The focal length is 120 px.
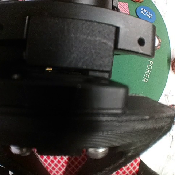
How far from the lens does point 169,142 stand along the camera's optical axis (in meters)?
0.215

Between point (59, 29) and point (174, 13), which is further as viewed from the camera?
point (174, 13)

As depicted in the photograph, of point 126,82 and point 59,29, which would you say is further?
point 126,82

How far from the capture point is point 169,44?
0.223 m

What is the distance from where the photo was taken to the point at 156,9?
0.227 m

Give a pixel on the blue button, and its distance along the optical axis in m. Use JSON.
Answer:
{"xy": [145, 13], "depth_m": 0.224}

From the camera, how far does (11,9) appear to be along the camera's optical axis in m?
0.020

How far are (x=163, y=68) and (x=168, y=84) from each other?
0.036 m

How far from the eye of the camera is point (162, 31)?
22.4 centimetres

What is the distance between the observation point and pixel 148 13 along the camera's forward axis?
224mm

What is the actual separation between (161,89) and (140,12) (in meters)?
0.174

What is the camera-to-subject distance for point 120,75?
8.80 inches

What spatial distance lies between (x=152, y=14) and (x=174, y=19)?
7.1cm

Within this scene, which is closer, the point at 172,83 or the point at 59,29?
the point at 59,29

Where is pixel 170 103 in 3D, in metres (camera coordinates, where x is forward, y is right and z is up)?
(0.219, 0.176, -0.032)

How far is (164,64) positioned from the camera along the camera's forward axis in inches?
8.70

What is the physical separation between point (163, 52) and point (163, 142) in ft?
0.642

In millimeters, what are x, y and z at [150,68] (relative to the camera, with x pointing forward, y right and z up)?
(222, 126, 38)
